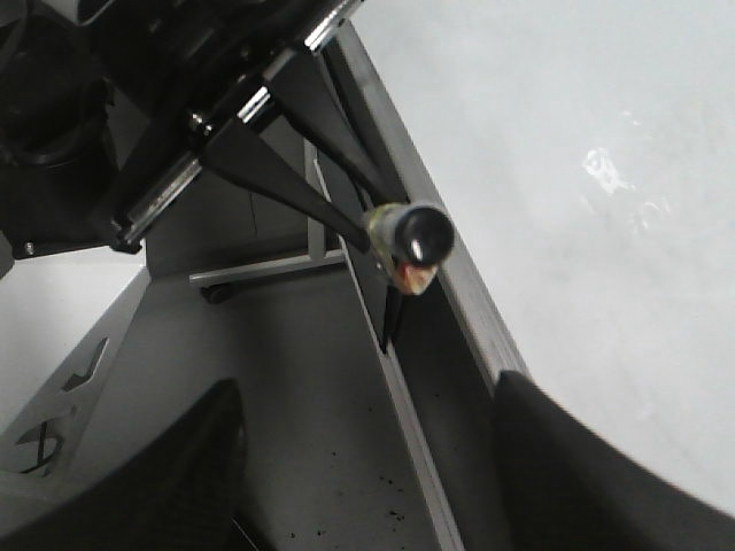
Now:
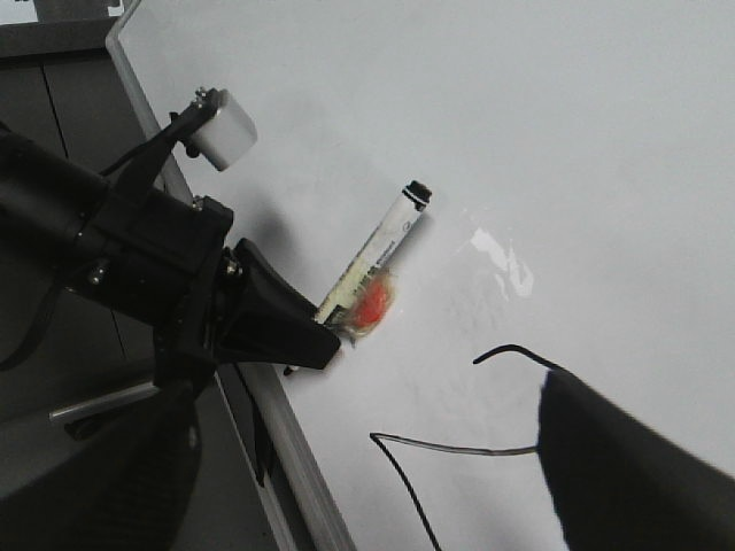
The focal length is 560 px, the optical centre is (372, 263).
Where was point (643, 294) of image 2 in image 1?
out of view
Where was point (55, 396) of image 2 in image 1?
[194, 262]
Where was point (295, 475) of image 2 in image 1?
[464, 295]
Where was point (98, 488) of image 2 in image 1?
on the gripper
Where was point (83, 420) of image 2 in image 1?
[216, 287]
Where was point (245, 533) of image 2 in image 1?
[352, 405]
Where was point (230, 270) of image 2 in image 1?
moved
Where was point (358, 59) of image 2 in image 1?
out of view
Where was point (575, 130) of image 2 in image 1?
out of view
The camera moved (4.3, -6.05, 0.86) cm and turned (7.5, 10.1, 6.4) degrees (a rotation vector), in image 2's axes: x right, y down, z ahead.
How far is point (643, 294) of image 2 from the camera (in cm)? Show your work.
Match in image 1: out of view, so can't triangulate
Depth by eye ≈ 24.0 cm
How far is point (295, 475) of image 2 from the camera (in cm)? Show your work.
Match in image 1: (464, 295)
Lens distortion: small
With the camera's turn undone = (464, 295) rotated by (-7.5, -10.1, -6.4) degrees = (372, 364)
Shift in y = 364 - 475 = -111 px
Pixels from centre = 364 - 263 = 101 px
Depth = (focal length * move down - pixels from centre * move ahead) / shift = (560 * (-6.05) - 101 * 0.86) / (-111) = (-3388 - 86.86) / (-111) = -3474.86 / (-111) = 31.3 cm
